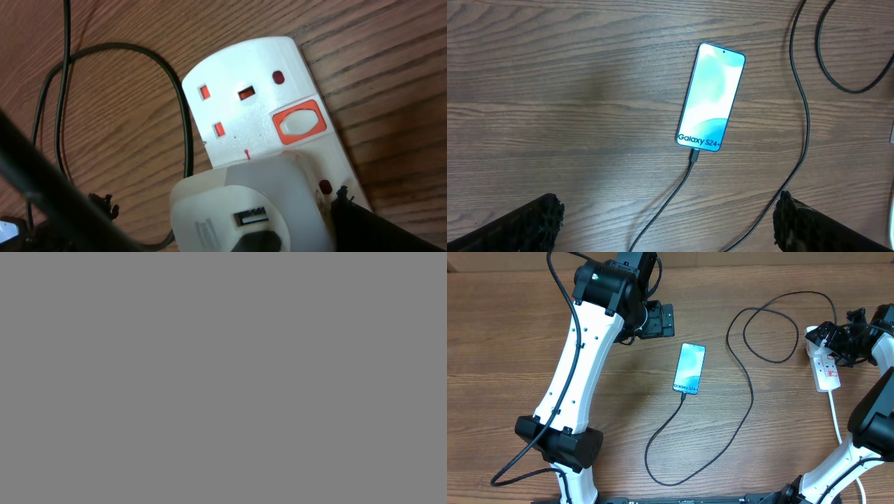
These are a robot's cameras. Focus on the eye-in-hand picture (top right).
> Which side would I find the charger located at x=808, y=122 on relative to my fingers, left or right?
Right.
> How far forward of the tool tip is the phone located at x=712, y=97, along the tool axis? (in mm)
Approx. 263 millimetres.
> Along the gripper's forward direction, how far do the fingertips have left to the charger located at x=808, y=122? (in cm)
Approx. 27.7 centimetres.
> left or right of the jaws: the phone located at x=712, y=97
Right.
